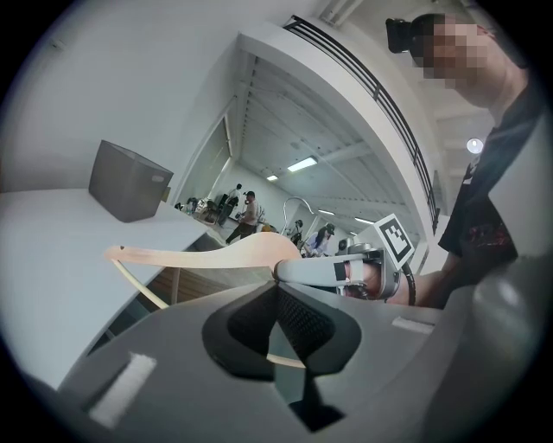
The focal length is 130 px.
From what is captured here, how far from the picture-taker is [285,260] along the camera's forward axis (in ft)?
0.458

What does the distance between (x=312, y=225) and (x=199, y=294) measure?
14.381ft

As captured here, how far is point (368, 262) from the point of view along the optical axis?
5.29 inches

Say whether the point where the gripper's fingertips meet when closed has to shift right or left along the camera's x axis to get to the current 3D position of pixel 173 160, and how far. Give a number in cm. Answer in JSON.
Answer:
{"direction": "left", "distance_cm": 119.5}

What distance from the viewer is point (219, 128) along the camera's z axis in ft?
7.677

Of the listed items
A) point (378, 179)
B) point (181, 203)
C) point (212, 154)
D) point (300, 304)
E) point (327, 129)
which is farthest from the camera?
point (212, 154)

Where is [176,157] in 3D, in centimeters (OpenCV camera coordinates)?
(-117.4, -73.0, 123.7)

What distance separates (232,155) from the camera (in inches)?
170.17

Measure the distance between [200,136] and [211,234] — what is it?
175.6 centimetres

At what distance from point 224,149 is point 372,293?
14.430 feet

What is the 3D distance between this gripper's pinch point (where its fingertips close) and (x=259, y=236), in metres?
0.063

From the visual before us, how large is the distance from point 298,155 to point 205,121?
2296 millimetres

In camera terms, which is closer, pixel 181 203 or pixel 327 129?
pixel 327 129

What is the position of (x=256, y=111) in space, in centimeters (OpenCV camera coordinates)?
(-39.2, -211.4, 212.1)

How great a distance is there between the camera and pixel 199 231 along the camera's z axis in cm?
70.0

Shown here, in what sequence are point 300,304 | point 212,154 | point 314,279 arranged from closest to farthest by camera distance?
point 300,304 → point 314,279 → point 212,154

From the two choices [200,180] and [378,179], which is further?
[200,180]

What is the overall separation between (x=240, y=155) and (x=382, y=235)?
514.3 centimetres

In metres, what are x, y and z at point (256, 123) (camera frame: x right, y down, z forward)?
(-0.449, -2.149, 2.537)

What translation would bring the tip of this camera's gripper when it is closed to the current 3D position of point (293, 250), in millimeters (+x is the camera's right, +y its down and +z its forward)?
(14, -13, 52)

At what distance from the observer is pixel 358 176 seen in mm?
2535

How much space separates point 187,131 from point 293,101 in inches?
59.98

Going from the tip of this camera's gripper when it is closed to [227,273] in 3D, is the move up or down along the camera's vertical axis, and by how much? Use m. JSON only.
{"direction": "down", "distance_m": 0.978}

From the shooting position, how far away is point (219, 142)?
112.77 inches

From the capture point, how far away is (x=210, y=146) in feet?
8.175

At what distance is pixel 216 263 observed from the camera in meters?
0.133

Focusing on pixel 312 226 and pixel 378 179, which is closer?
pixel 378 179
